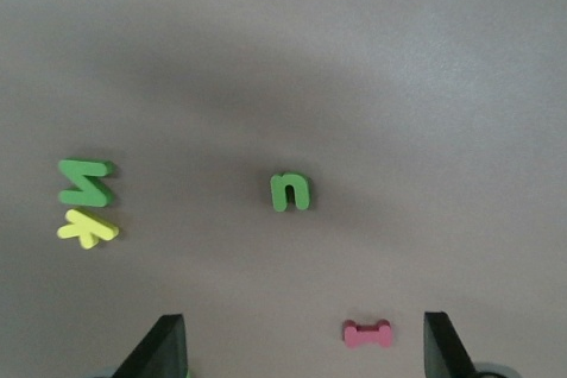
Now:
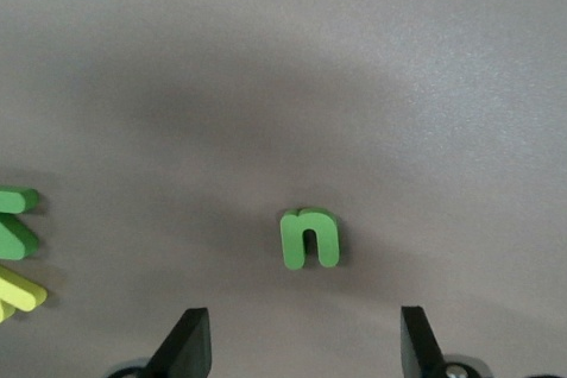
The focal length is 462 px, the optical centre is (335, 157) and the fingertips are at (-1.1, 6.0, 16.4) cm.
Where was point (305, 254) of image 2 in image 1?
[287, 201]
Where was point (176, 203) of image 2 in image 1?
[202, 169]
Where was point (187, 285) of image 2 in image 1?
[211, 223]
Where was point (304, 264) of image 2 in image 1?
[286, 208]
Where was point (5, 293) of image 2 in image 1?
[93, 228]
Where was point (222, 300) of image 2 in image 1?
[235, 232]
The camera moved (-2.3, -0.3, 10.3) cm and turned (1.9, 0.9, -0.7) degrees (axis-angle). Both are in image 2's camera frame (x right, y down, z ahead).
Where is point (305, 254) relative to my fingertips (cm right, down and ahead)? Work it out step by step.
Same point in image 1: (287, 201)
Lens distortion: small
Without the rotation = (287, 201) rotated by (-1.9, -0.9, 0.7) degrees = (279, 216)
Shift in y = 216 − 254 = -38 px
Pixels from centre = 216 − 157 = 59 px
Depth = (focal length × move down − pixels from centre × move ahead) ÷ shift = (462 × (-0.3) − 59 × 10.3) ÷ (-38) = (-138.6 − 607.7) ÷ (-38) = -746.3 ÷ (-38) = 19.6 cm
Right of the camera = (x − centre x) × depth ÷ focal length = (305 − 335) × 19.6 ÷ 462 = -1.3 cm
Down from the camera = (y − centre y) × depth ÷ focal length = (254 − 157) × 19.6 ÷ 462 = 4.1 cm
Offset = (right, down, depth) − fingertips = (-1.3, 4.1, 19.6) − (-1.1, 6.0, 16.4) = (-0.2, -1.9, 3.2) cm
Between the fingers? no
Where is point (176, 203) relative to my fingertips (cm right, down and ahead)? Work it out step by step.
Same point in image 1: (202, 169)
Lens distortion: small
Without the rotation = (202, 169) rotated by (-1.9, -0.9, 0.7) degrees = (194, 183)
Shift in y = 183 − 203 = -20 px
Pixels from centre = 183 − 157 = 26 px
Depth = (focal length × move down − pixels from centre × move ahead) ÷ shift = (462 × (-0.3) − 26 × 10.3) ÷ (-20) = (-138.6 − 267.8) ÷ (-20) = -406.4 ÷ (-20) = 20.3 cm
Right of the camera = (x − centre x) × depth ÷ focal length = (176 − 335) × 20.3 ÷ 462 = -7.0 cm
Down from the camera = (y − centre y) × depth ÷ focal length = (203 − 157) × 20.3 ÷ 462 = 2.0 cm
Offset = (right, down, depth) − fingertips = (-7.0, 2.0, 20.3) − (-1.1, 6.0, 16.4) = (-5.9, -4.0, 3.9) cm
Between the fingers? no
